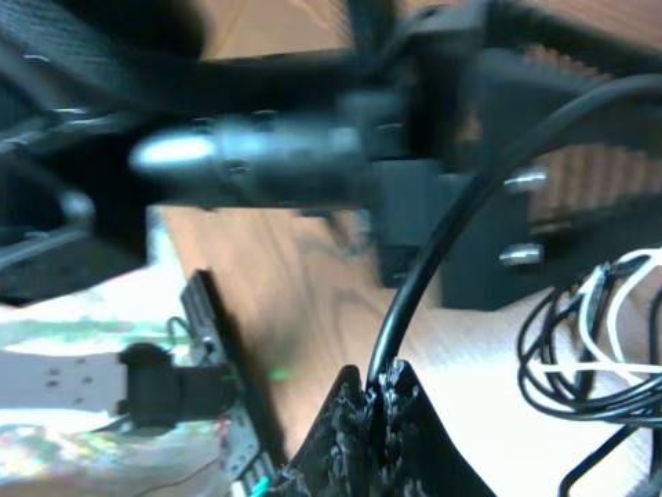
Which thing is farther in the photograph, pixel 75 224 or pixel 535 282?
pixel 75 224

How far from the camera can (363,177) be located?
13.4 centimetres

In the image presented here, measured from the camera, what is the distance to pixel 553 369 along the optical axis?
12.16 inches

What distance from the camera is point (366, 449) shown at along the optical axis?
0.064 metres

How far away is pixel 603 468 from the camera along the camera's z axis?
27.5cm

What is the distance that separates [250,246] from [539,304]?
41.1 cm

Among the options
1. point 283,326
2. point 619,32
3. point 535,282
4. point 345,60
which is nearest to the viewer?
point 535,282

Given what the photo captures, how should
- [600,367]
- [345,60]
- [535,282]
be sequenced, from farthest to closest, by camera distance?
[600,367]
[345,60]
[535,282]

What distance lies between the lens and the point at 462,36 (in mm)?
128

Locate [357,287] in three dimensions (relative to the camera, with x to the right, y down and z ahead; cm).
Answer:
(2.9, 4.1, 46.7)

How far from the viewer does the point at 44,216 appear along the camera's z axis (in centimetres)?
15.7

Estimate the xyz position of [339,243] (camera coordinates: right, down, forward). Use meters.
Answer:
(0.011, -0.005, 0.501)

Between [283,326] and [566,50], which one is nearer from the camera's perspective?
[566,50]

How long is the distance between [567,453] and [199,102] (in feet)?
1.027

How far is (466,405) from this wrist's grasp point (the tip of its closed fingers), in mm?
293

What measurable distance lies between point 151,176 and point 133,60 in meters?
0.047

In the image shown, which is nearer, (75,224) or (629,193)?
(629,193)

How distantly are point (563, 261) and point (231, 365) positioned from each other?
0.506 m

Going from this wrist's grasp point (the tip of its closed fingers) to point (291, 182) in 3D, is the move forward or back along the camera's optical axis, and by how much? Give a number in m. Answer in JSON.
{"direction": "forward", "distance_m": 0.050}

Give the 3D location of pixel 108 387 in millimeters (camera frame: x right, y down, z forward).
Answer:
(-205, 129, 432)

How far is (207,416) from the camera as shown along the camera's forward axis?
0.523m

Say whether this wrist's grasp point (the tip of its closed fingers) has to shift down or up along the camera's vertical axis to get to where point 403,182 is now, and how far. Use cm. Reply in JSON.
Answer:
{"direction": "up", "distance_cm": 5.2}

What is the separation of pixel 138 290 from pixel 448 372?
97.9 centimetres

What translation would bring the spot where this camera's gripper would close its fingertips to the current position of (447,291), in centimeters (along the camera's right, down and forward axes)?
(2.5, -2.2, 3.0)

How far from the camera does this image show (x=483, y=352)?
351 mm

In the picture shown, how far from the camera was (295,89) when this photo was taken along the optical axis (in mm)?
143

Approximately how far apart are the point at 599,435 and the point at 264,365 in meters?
0.380
